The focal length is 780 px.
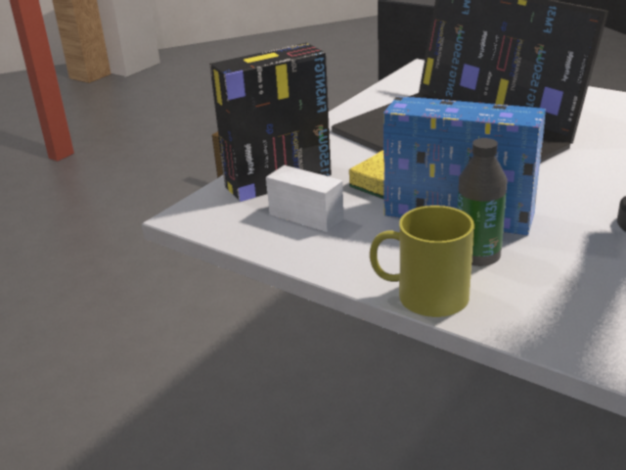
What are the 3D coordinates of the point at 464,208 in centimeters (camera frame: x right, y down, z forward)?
(19.2, -3.4, 99.5)

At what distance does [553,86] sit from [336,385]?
889 mm

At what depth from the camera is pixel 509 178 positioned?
1.050 meters

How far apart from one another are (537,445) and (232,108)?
3.342 ft

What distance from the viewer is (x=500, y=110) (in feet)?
3.459

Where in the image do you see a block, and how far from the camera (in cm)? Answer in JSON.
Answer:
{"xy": [305, 198], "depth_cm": 111.3}

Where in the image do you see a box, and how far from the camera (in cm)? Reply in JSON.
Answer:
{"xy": [271, 116], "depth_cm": 117.3}

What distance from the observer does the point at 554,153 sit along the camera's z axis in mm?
1284

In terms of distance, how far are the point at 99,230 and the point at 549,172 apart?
1.713 meters

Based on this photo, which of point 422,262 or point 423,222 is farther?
point 423,222

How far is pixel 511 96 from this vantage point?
1.382 m

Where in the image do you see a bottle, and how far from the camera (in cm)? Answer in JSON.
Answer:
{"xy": [484, 201], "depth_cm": 97.5}

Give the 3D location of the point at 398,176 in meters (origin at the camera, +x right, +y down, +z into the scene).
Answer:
(0.122, -0.083, 1.110)

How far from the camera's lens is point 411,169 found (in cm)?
109.7

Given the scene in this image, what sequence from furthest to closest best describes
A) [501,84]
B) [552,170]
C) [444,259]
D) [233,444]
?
[233,444] > [501,84] > [552,170] > [444,259]

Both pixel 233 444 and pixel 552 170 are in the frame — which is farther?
pixel 233 444

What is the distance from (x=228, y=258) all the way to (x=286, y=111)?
0.824ft

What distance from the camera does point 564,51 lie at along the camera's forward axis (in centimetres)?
129.0

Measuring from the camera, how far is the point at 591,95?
1.512m

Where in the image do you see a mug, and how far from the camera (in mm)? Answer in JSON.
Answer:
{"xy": [431, 263], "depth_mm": 898}

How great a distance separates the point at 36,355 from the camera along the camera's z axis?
2.022m
